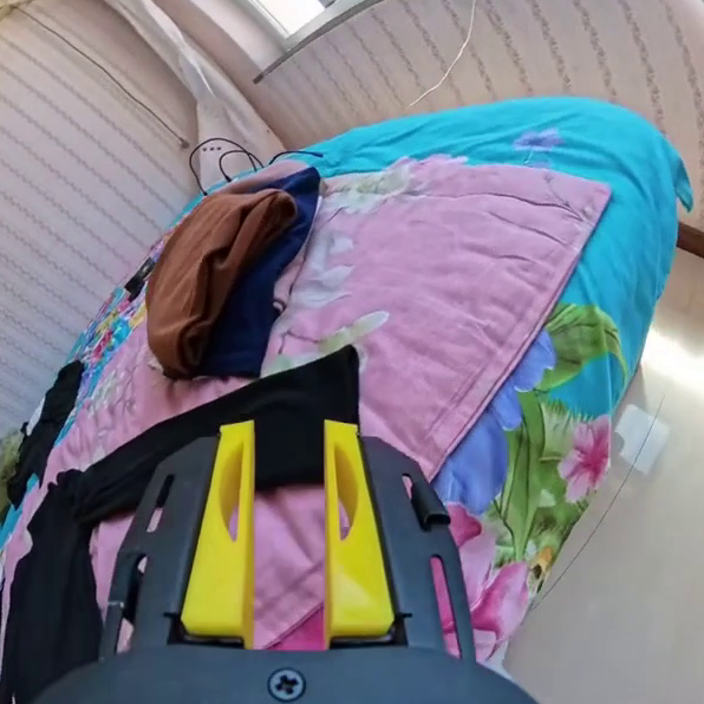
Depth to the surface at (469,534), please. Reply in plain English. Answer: I'd estimate 0.221 m.
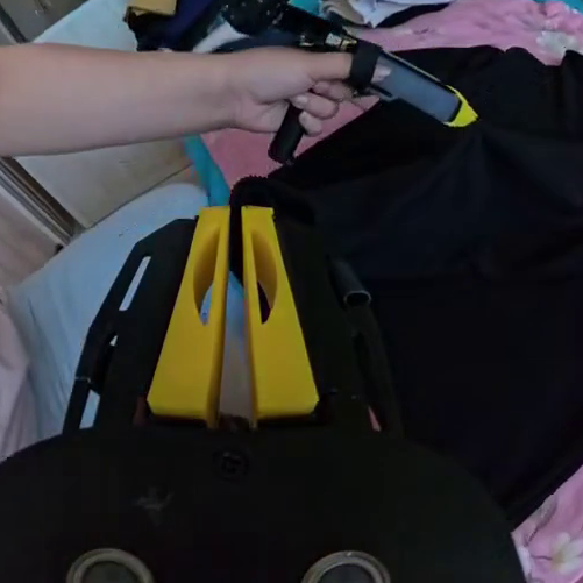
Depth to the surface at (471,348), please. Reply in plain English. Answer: I'd estimate 0.287 m.
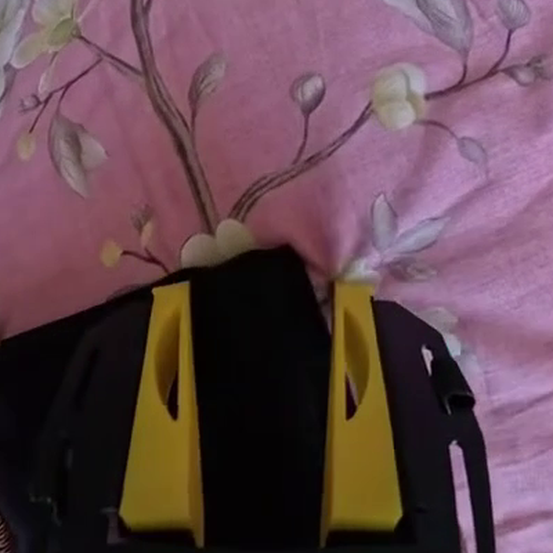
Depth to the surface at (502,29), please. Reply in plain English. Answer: I'd estimate 0.161 m.
